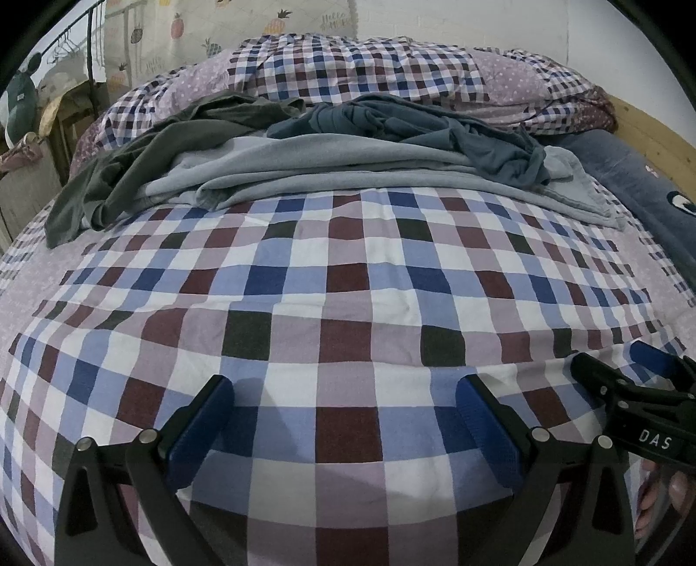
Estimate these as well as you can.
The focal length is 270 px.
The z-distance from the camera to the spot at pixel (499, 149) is 0.255 meters.
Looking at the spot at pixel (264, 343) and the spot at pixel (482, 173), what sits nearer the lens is the spot at pixel (264, 343).
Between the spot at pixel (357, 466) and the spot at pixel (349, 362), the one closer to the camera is the spot at pixel (357, 466).
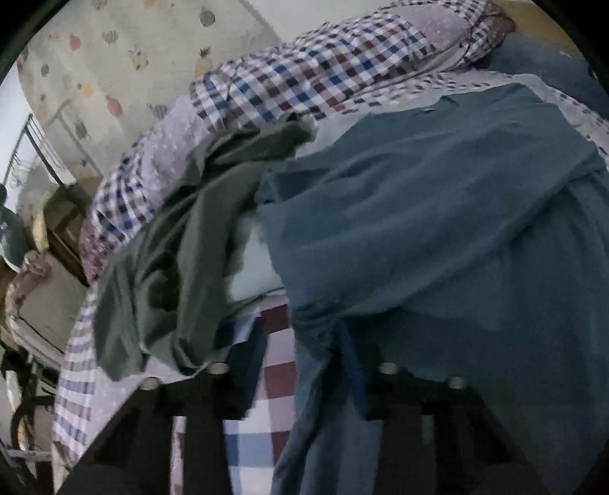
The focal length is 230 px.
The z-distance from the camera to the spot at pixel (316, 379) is 0.107 meters.
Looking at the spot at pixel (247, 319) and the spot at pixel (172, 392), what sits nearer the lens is the spot at pixel (172, 392).
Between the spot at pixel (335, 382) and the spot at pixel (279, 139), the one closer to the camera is the spot at pixel (335, 382).
